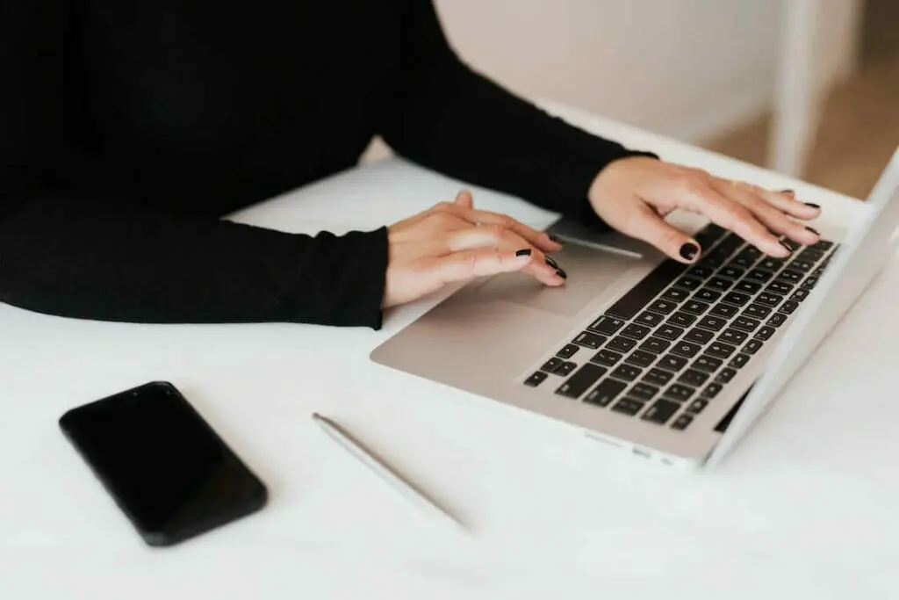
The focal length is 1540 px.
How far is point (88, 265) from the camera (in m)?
1.186
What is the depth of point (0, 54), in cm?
113.9
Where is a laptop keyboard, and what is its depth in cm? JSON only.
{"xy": [683, 329], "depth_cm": 112.2}
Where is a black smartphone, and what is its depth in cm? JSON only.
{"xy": [161, 462], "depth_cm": 101.3}
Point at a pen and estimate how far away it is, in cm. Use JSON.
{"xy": [384, 471], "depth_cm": 100.4}
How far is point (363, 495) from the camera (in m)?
0.991
